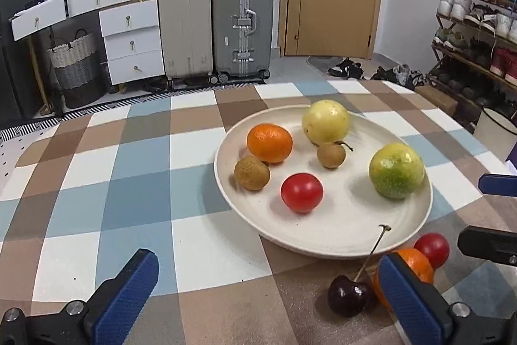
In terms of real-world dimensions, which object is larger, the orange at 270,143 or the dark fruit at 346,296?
the orange

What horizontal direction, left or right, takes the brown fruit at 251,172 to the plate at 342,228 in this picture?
right

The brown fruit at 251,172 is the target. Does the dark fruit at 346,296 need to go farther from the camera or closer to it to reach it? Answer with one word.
farther

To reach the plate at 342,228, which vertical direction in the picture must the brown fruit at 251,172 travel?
down

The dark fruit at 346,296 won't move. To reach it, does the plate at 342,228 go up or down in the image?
down

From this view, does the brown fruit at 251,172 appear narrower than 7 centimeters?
yes

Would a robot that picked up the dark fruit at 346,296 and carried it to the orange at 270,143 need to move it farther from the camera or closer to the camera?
farther

